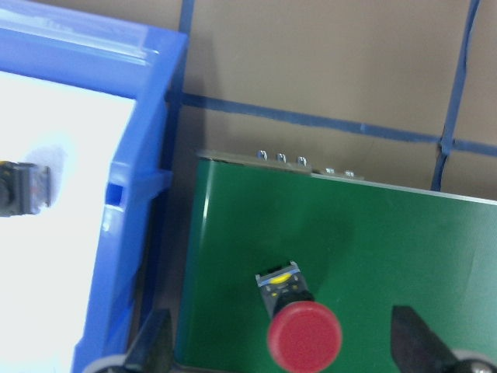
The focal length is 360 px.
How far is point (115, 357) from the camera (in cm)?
23.1
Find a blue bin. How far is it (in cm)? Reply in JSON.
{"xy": [99, 54], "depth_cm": 24.1}
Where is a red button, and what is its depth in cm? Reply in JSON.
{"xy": [304, 334], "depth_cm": 19.9}
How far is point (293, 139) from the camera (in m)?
0.32
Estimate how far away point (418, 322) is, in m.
0.13
